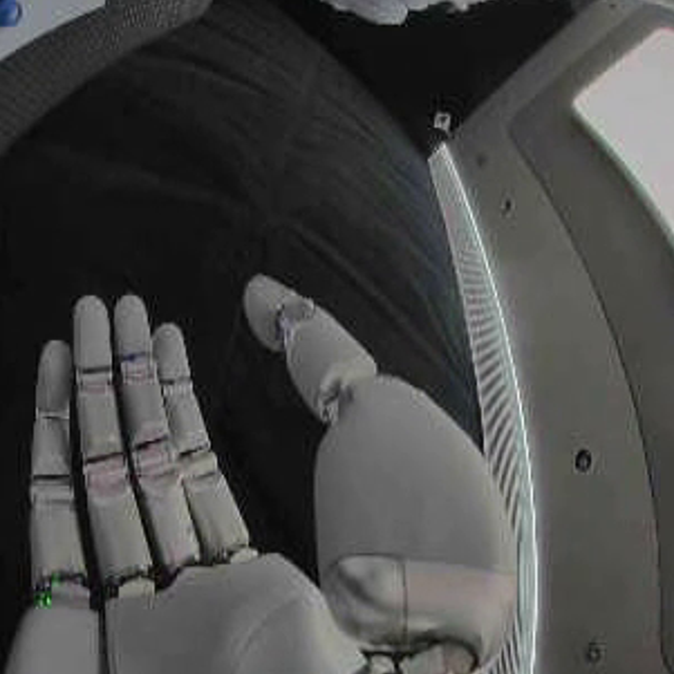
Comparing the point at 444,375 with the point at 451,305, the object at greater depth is the point at 451,305.
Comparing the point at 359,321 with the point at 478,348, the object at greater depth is the point at 478,348.
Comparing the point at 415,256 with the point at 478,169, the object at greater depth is the point at 478,169.
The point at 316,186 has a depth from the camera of 1.25 m.
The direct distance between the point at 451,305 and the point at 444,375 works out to 0.57 m.
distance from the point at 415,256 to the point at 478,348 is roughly 0.66 m
